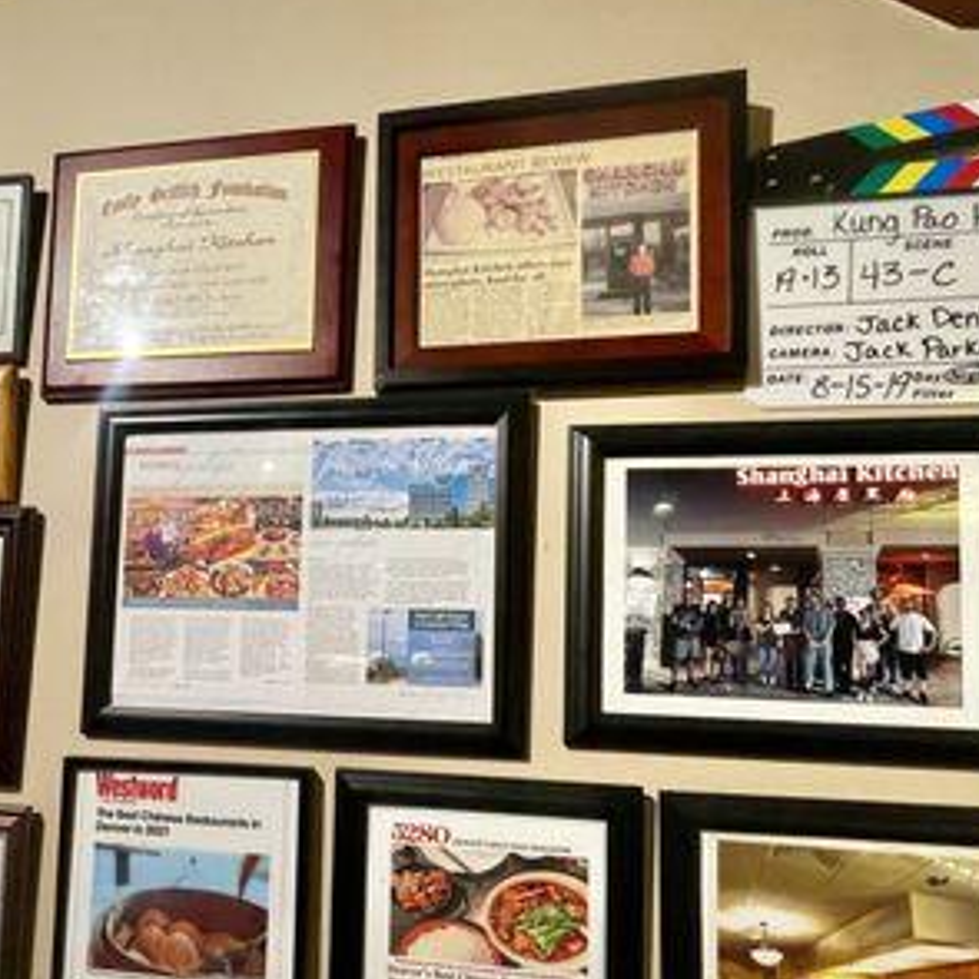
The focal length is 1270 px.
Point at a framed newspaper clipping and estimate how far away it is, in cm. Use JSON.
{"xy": [316, 575], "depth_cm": 116.6}
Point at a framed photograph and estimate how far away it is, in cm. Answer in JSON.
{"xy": [804, 592], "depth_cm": 104.5}
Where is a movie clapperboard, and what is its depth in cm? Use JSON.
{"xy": [944, 257], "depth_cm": 104.9}
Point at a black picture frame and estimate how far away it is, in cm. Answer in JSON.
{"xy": [788, 731], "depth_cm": 103.3}
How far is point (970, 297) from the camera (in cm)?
103.9
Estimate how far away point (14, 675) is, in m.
1.233
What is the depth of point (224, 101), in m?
1.256
